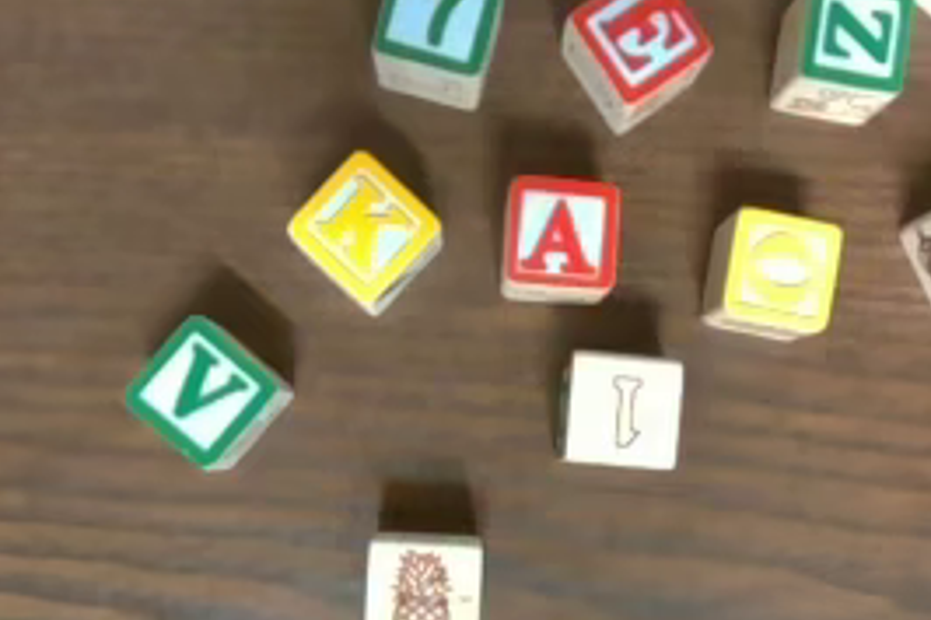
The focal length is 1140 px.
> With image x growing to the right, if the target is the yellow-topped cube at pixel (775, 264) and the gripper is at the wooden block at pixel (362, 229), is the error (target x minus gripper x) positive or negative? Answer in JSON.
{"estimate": "positive"}
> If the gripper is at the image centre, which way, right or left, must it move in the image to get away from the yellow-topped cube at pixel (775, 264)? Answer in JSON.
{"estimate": "left"}
